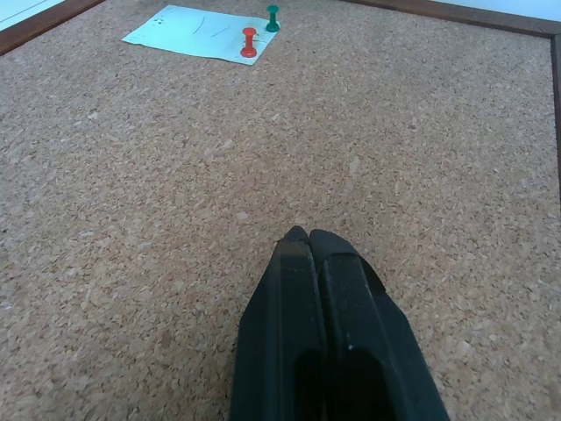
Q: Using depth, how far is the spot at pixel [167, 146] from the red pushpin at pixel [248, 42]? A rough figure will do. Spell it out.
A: Eight centimetres
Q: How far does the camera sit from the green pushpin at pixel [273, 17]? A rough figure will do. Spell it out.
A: Nineteen centimetres
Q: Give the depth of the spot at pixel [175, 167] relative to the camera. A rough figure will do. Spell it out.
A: Thirteen centimetres
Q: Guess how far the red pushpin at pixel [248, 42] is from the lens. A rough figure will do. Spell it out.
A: Seventeen centimetres
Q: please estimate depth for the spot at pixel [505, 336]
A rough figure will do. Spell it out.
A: Nine centimetres
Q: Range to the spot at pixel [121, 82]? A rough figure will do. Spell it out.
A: Sixteen centimetres
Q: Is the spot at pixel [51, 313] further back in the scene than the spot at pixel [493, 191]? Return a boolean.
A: False
